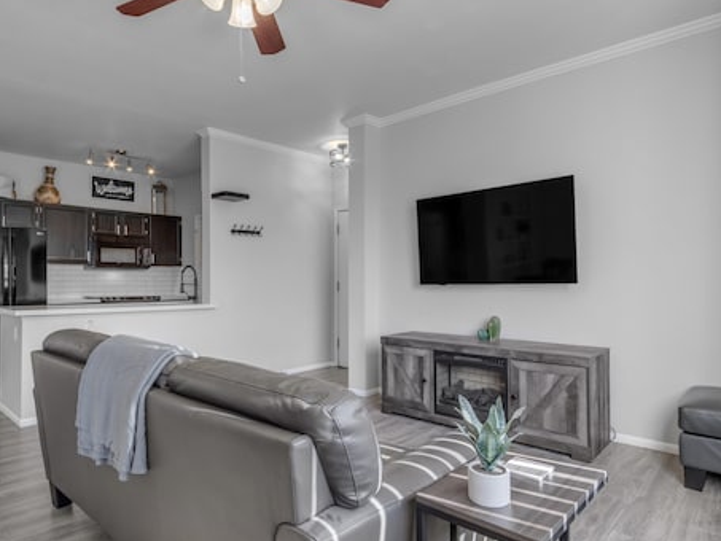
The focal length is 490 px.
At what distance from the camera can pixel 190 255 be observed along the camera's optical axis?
7187mm

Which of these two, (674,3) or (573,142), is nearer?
(674,3)

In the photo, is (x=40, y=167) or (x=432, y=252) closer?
(x=432, y=252)

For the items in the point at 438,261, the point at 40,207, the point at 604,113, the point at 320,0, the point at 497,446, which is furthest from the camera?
the point at 40,207

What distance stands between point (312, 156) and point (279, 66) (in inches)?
99.3

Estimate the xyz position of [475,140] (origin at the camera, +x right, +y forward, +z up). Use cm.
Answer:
(96, 421, 110)

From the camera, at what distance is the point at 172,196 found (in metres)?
7.33

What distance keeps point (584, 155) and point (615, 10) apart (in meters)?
0.95

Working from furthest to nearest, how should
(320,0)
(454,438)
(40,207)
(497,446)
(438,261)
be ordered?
(40,207), (438,261), (320,0), (454,438), (497,446)

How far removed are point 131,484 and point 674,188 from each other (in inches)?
138

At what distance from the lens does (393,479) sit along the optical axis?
1.38m

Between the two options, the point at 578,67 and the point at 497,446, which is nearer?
the point at 497,446

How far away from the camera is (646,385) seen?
337 cm

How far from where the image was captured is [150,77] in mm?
3723

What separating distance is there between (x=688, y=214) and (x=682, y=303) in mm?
569

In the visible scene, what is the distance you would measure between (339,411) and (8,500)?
7.66 ft

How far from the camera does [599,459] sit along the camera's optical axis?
3.16m

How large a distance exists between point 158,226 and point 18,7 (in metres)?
4.23

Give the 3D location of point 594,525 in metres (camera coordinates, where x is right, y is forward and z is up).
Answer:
(1.08, 2.31, -1.19)

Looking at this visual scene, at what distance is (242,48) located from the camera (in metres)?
3.31

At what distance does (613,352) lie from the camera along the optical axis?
11.5 feet

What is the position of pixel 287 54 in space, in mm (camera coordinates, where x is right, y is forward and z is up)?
(-523, 3405, 1516)

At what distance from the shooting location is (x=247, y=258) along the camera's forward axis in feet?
17.5
